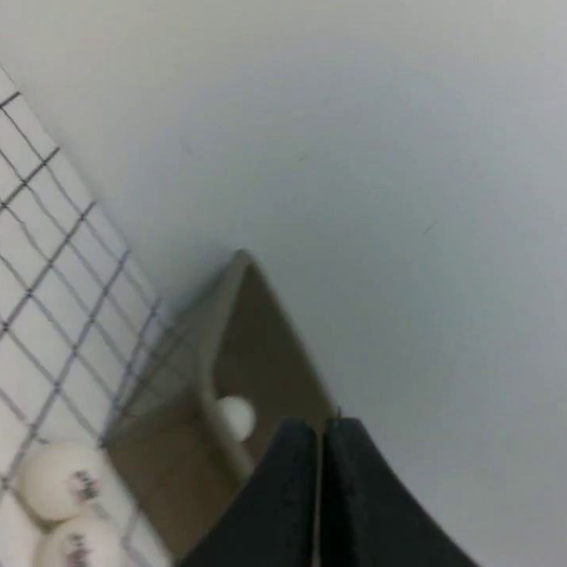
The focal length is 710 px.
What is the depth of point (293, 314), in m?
0.607
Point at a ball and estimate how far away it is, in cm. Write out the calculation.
Location: (61, 475)
Endpoints: (22, 481), (100, 481)
Apparent size = 100 - 22 = 78 px
Physical size ≈ 3.8 cm
Distance = focal length * physical size / apparent size = 710 * 3.8 / 78 = 34.6 cm
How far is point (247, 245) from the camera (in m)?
0.580
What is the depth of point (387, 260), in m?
0.580
